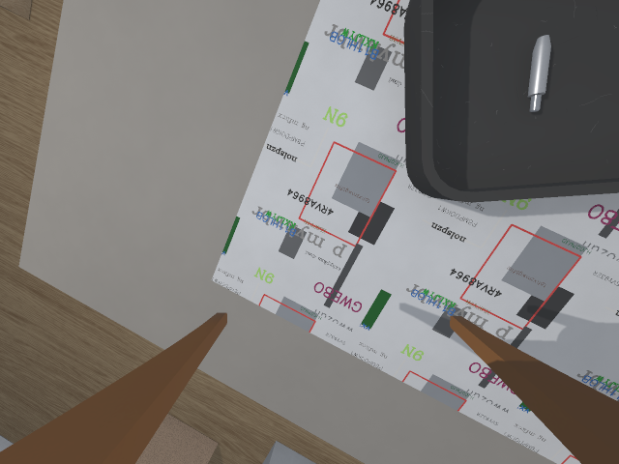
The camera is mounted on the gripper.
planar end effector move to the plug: Right: 14 centimetres, up: 14 centimetres
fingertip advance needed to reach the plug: 8 centimetres
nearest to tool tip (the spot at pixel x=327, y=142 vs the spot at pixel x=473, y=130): The spot at pixel x=327, y=142
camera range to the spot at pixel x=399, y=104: 20 centimetres
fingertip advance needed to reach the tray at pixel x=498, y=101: 9 centimetres
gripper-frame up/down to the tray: Up: 13 centimetres
